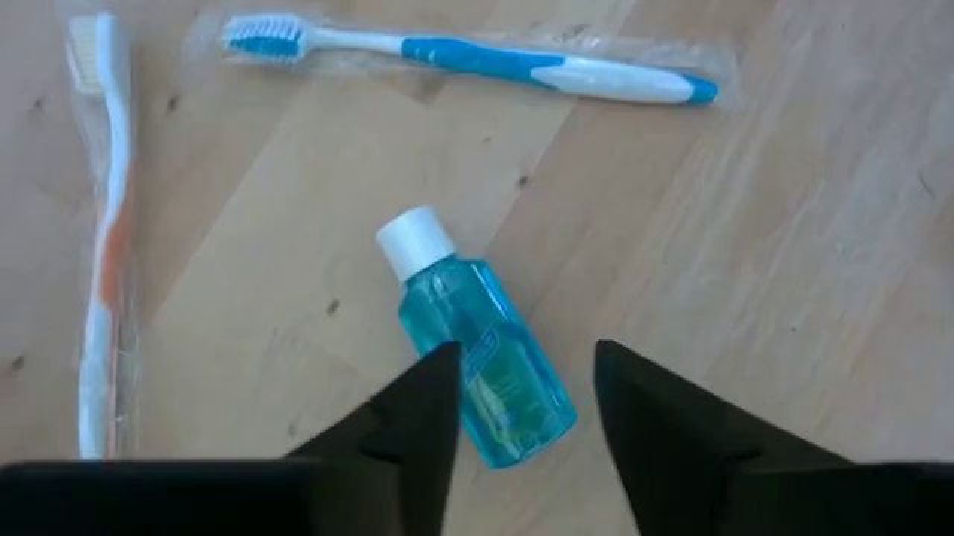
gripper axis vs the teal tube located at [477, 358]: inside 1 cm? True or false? false
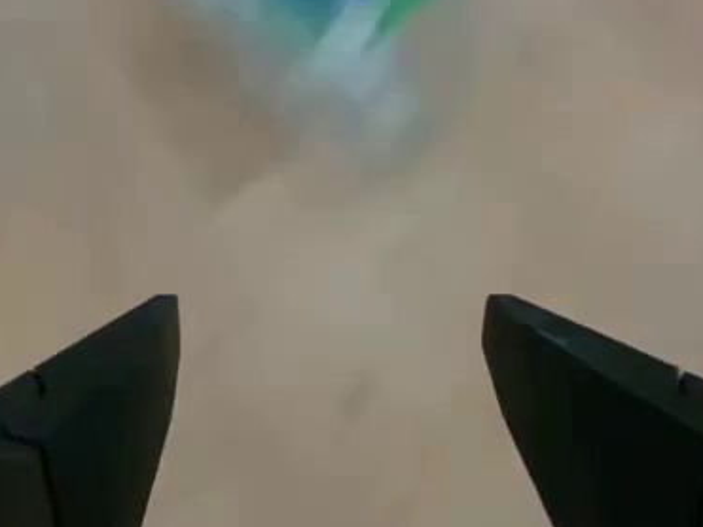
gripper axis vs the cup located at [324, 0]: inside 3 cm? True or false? false
